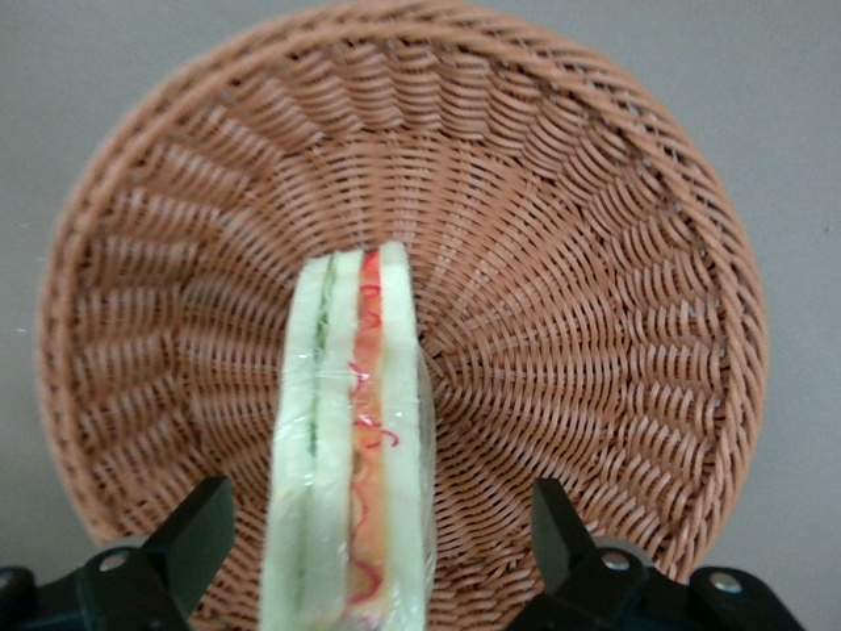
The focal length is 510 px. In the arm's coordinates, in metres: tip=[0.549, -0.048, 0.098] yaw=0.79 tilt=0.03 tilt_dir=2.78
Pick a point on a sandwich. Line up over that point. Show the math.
Sandwich: pixel (354, 448)
Going straight down, the gripper lands at: (386, 485)
Error right in the image ≈ -0.011 m
Error up in the image ≈ 0.011 m
Image right, in the arm's axes = (cos(yaw), sin(yaw)) = (cos(0.79), sin(0.79)) = (0.704, 0.710)
Image up, in the arm's axes = (-sin(yaw), cos(yaw)) = (-0.710, 0.704)
Move = error right × image right + error up × image up = -0.011 × (0.704, 0.710) + 0.011 × (-0.710, 0.704) = (-0.016, 0.000) m
New position = tip + move = (0.549, -0.048) + (-0.016, 0.000) = (0.533, -0.048) m
Length of the move = √((-0.016)² + 0.000²) = 0.016 m
Lined up already (within 0.02 m)? 0.016 < 0.02, so yes
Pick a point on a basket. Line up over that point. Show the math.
Basket: pixel (631, 263)
Going straight down, the gripper lands at: (386, 485)
Error right in the image ≈ 0.106 m
Error up in the image ≈ 0.067 m
Image right, in the arm's axes = (cos(yaw), sin(yaw)) = (cos(0.79), sin(0.79)) = (0.704, 0.710)
Image up, in the arm's axes = (-sin(yaw), cos(yaw)) = (-0.710, 0.704)
Move = error right × image right + error up × image up = 0.106 × (0.704, 0.710) + 0.067 × (-0.710, 0.704) = (0.027, 0.122) m
New position = tip + move = (0.549, -0.048) + (0.027, 0.122) = (0.576, 0.074) m
Length of the move = √(0.027² + 0.122²) = 0.125 m
Lined up already (within 0.02 m)? 0.125 ≥ 0.02, so no
